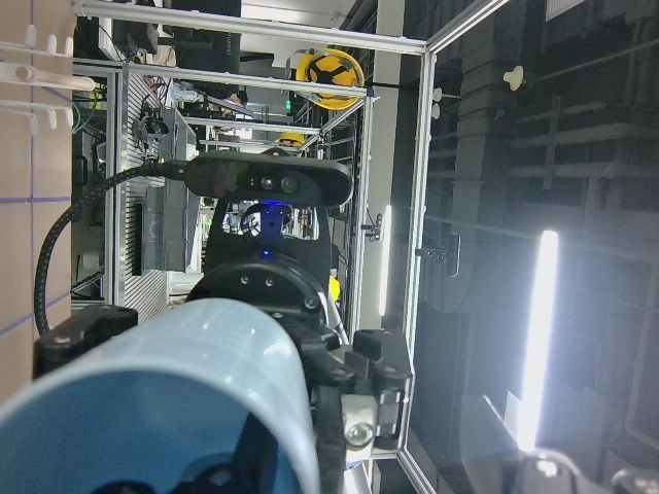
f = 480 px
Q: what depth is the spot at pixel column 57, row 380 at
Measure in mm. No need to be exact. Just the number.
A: 134
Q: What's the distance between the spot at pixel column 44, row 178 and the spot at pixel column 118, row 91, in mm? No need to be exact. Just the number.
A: 850
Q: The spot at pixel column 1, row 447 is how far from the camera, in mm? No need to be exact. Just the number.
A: 122
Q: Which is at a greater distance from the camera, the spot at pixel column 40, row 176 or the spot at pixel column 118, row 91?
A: spot at pixel column 118, row 91
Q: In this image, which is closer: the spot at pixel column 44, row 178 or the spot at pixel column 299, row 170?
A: spot at pixel column 299, row 170
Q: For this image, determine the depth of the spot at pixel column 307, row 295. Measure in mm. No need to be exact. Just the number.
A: 243
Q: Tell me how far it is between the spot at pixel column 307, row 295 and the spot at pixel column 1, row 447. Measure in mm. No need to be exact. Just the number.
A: 143
